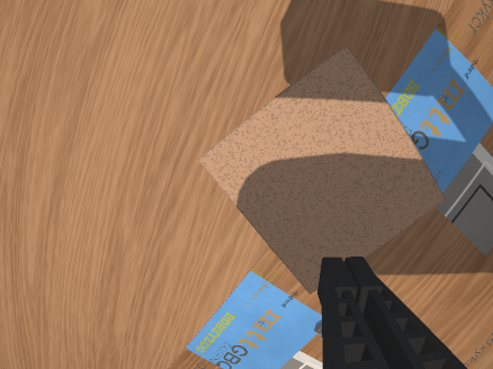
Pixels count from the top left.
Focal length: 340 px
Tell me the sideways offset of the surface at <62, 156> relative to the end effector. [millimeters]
168 mm to the left
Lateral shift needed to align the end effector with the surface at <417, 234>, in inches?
3.3 in to the right
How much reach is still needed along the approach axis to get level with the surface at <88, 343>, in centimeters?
11.0 cm
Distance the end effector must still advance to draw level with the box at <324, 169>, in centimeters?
3.1 cm
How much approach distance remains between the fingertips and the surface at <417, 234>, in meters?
0.093 m
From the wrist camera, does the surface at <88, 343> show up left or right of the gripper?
left
